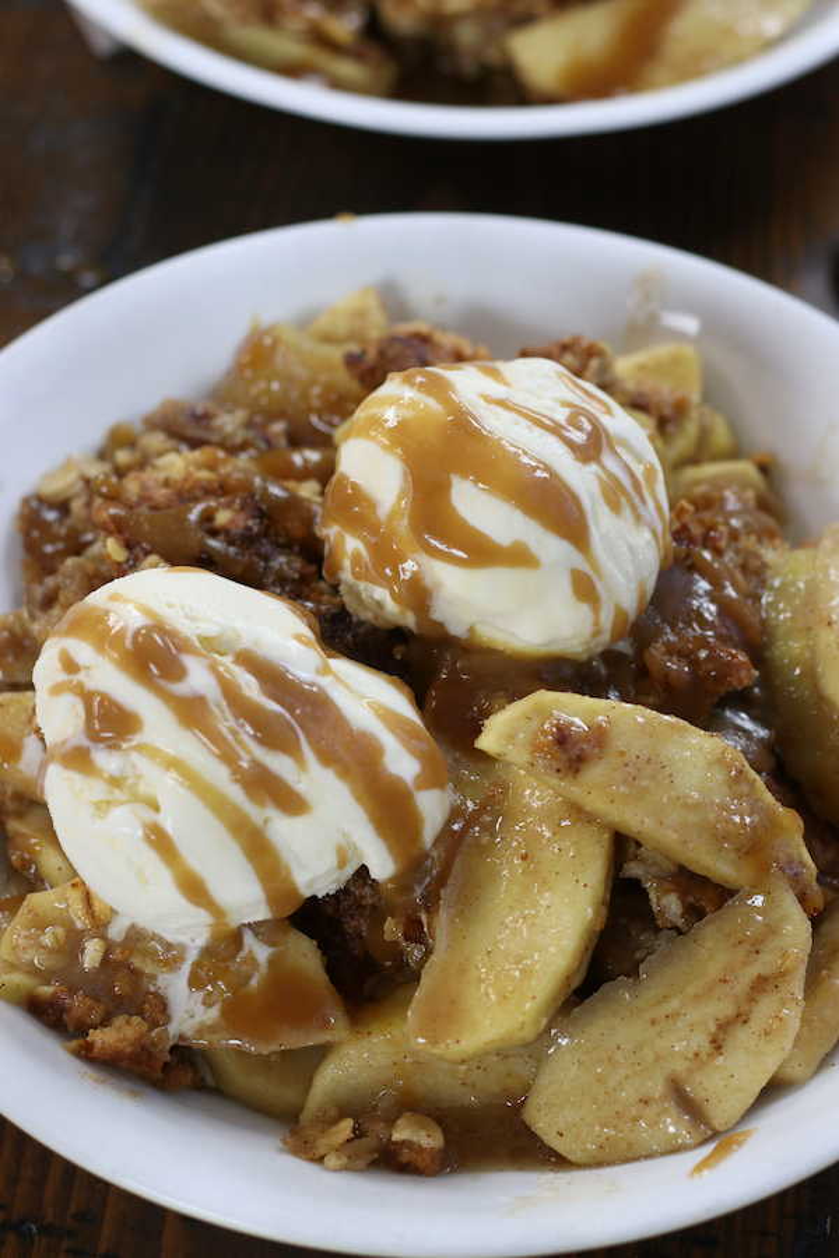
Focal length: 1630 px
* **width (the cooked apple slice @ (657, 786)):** 1.8 cm
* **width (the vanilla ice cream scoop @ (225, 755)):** 5.0 cm
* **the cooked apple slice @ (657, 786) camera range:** 23.0 cm
